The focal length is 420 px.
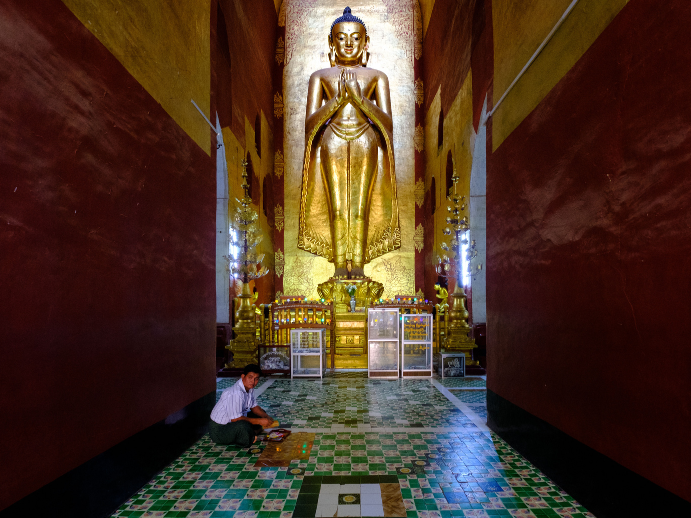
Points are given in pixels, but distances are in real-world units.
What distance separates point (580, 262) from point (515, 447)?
1556 mm

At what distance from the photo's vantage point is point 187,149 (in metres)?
3.15

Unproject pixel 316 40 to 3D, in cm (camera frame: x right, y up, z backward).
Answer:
(-76, 567, -1090)

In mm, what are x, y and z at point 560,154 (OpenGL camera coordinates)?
(1192, 579, -2358)

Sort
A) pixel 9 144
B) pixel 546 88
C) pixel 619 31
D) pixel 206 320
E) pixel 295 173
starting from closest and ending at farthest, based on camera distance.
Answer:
pixel 9 144
pixel 619 31
pixel 546 88
pixel 206 320
pixel 295 173

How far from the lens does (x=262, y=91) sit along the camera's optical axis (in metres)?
9.62

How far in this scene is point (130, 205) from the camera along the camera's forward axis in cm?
236

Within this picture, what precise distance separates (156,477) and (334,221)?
744cm

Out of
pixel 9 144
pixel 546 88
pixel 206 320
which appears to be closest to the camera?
pixel 9 144

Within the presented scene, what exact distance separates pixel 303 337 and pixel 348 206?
13.4 ft

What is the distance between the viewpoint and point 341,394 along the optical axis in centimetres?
483

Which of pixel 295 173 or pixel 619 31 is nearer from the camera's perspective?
pixel 619 31

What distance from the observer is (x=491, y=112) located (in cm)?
363

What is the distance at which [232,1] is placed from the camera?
7144 mm

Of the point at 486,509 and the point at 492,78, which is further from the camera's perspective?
the point at 492,78

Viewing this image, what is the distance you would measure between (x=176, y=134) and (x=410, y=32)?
32.4 feet

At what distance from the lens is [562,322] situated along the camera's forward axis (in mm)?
2359

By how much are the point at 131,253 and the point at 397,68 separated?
33.1 ft

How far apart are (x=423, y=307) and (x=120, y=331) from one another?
218 inches

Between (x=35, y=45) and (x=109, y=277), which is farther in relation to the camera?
(x=109, y=277)

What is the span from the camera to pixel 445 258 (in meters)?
7.68

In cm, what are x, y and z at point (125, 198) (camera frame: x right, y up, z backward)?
(-122, 33, -231)

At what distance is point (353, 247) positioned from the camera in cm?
961
